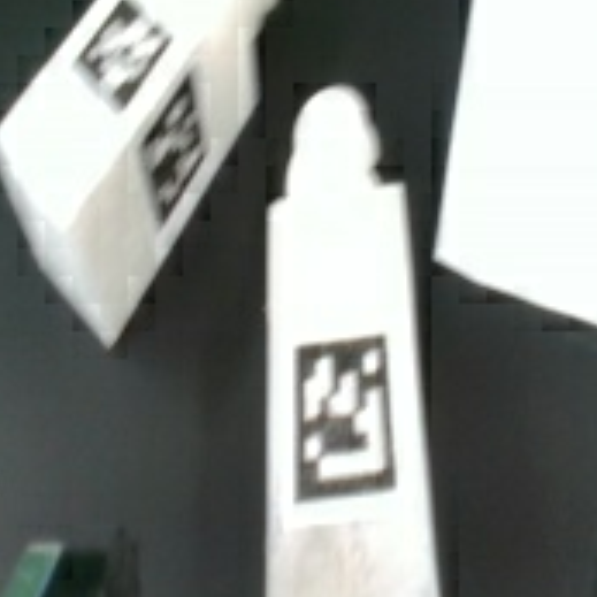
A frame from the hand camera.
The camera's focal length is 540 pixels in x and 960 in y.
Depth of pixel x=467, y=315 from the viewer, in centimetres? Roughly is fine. About 15 centimetres
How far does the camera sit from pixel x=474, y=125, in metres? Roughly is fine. About 0.17 metres
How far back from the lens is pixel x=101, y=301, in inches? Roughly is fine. About 6 inches
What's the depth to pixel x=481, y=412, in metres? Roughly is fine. About 0.14 metres
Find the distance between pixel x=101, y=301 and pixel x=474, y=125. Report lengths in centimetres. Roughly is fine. About 11 centimetres
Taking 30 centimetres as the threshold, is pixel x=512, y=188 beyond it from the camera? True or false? False
